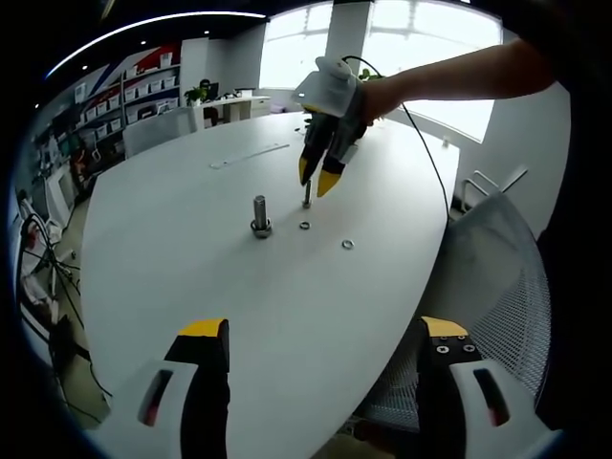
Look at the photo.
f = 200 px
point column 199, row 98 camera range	2.3 metres
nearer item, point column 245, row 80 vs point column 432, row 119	point column 432, row 119
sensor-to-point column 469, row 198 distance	1.2 metres
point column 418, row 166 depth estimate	0.7 metres
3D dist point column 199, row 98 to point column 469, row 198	3.8 metres
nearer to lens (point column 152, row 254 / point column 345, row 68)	point column 345, row 68
